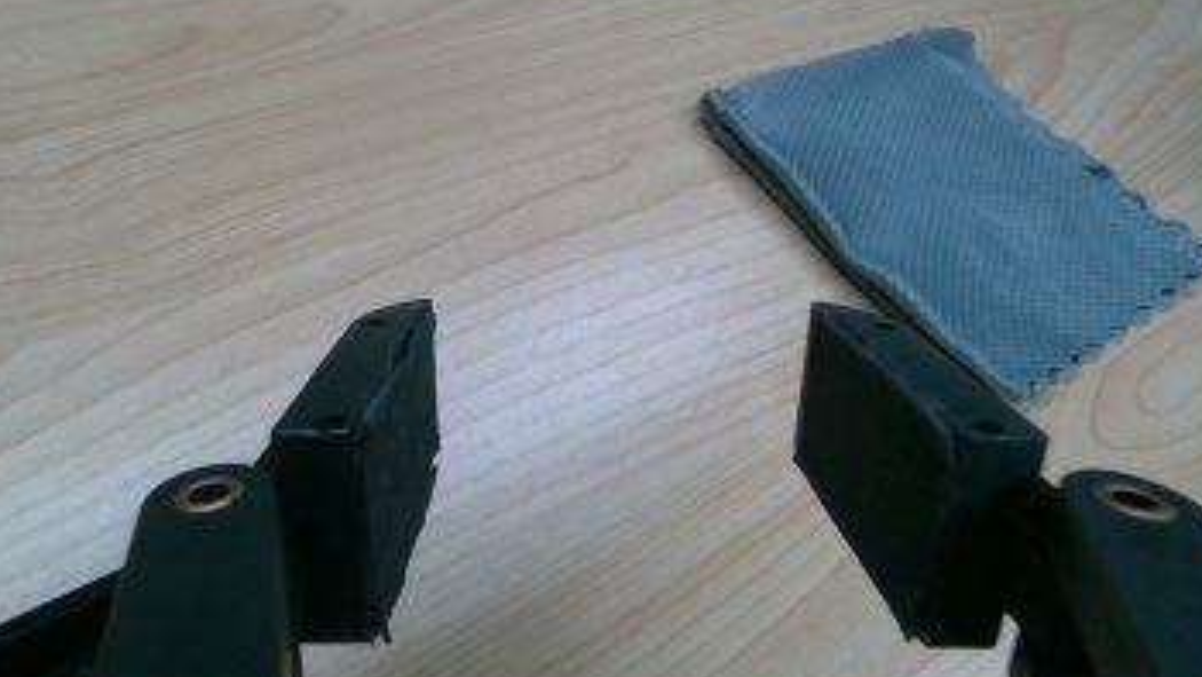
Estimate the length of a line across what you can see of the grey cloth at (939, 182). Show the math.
True size ≈ 12.4 cm
Endpoints: (797, 66), (1122, 331)
Size in the image = √((1122 - 797)² + (331 - 66)²) = 419 px
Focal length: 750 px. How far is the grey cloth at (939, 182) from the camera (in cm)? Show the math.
Distance from the camera = focal length × true size / size in the image = 750 × 12.4 / 419 = 22.2 cm
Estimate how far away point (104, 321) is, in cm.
15.7
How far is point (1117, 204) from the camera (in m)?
0.24
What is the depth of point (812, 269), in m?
0.20
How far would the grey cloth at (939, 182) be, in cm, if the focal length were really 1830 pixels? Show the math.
Distance from the camera = focal length × true size / size in the image = 1830 × 12.4 / 419 = 54.2 cm
